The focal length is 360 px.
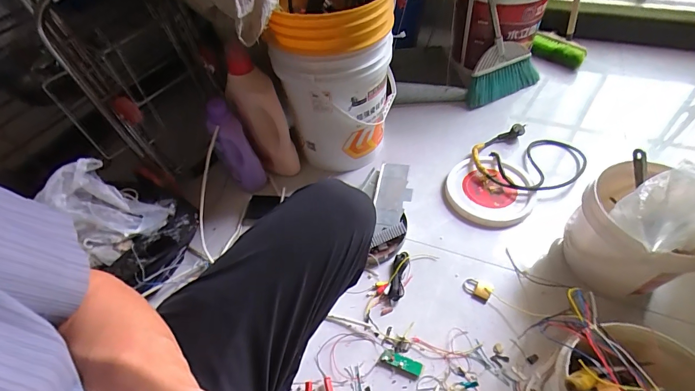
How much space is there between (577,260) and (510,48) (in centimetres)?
78.1

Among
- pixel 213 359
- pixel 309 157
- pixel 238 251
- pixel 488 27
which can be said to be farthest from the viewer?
pixel 488 27

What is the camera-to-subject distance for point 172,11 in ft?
2.821

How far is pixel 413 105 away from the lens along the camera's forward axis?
1211 mm

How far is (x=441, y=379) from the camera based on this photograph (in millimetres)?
708

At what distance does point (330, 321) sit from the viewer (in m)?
0.789

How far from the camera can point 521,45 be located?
127.4 centimetres

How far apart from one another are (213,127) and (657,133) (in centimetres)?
185.4

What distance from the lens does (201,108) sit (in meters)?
0.939

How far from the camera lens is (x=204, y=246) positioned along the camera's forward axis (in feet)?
2.975

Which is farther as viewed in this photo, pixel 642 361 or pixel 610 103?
pixel 610 103

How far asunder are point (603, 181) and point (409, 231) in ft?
1.399

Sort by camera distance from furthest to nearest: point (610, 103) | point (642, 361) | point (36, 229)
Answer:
1. point (610, 103)
2. point (642, 361)
3. point (36, 229)

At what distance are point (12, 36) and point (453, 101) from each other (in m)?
1.207

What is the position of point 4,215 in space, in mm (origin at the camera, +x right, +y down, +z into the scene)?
(-242, 14, 257)

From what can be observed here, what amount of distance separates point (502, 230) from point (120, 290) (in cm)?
83.4

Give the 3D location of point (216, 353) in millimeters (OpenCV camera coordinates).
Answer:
(-139, 168, 386)

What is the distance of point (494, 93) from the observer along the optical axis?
1.234 metres

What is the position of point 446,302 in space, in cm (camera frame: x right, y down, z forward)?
(21.9, 23.6, 80.5)

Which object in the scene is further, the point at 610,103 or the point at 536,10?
the point at 610,103

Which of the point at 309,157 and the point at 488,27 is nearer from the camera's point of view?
the point at 309,157

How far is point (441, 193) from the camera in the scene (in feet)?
3.300

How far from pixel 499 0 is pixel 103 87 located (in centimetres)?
110.6
